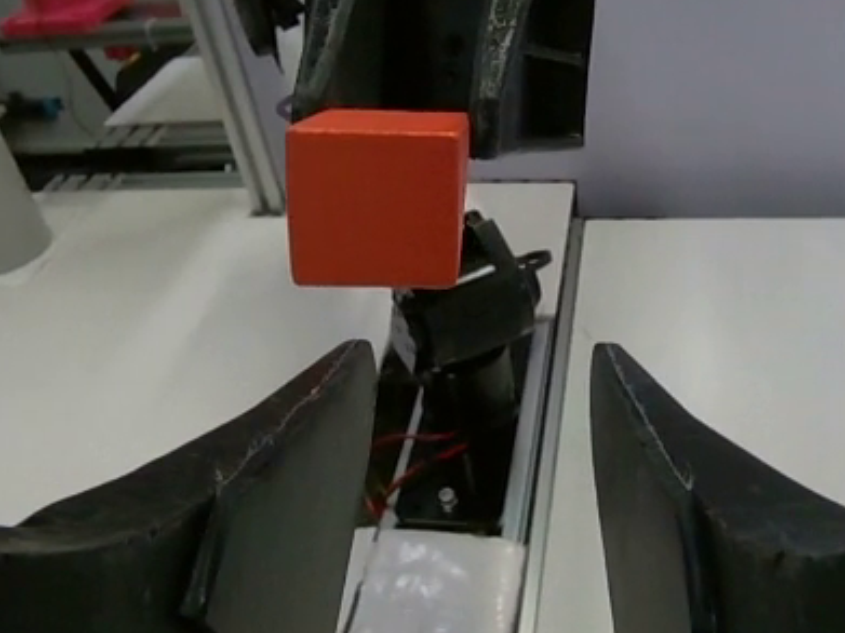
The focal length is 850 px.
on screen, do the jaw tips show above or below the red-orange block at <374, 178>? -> In the image, the jaw tips are below the red-orange block at <374, 178>.
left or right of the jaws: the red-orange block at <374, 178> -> Compared with the jaws, the red-orange block at <374, 178> is off to the left.
